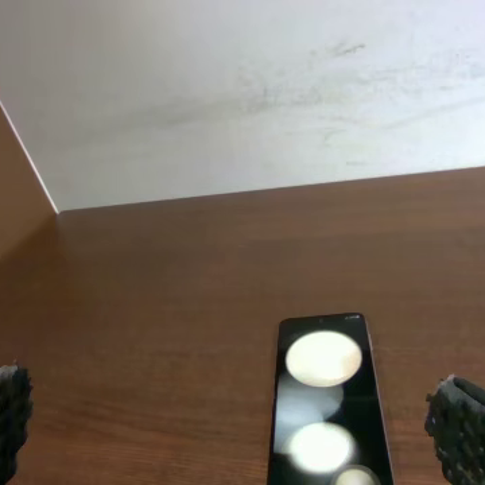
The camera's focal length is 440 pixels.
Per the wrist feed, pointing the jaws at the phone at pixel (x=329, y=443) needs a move down.
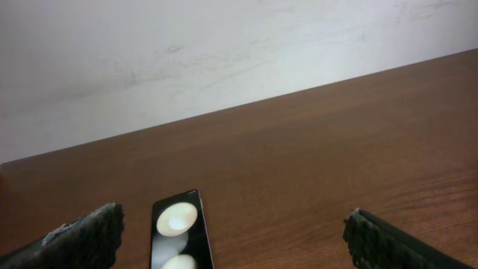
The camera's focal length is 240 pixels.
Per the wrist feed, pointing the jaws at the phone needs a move down.
